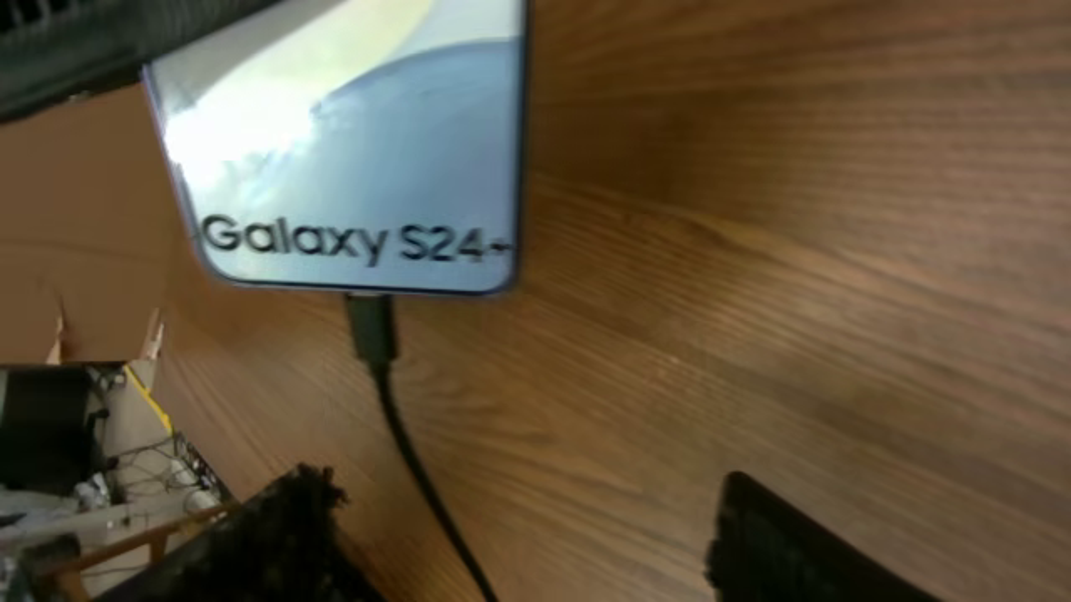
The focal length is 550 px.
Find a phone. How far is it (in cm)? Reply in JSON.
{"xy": [340, 107], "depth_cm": 10.3}
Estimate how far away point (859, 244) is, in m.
0.261
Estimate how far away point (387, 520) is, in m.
0.452
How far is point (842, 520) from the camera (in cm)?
25.9
